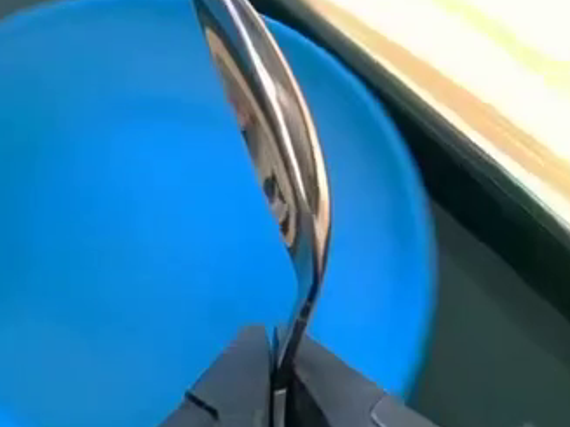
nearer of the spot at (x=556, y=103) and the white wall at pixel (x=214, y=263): Not in view
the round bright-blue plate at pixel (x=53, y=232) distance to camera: 24 centimeters
